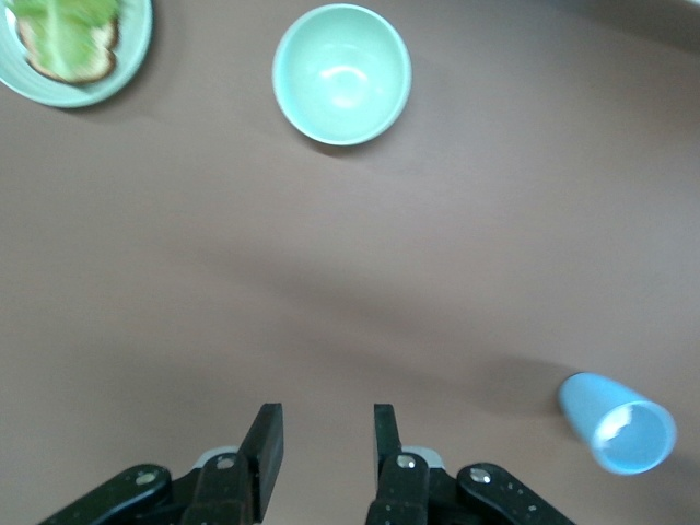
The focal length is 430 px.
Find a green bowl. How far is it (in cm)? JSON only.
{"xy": [340, 73], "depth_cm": 46.1}
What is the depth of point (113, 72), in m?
0.468
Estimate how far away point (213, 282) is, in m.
0.510
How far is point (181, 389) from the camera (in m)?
0.531
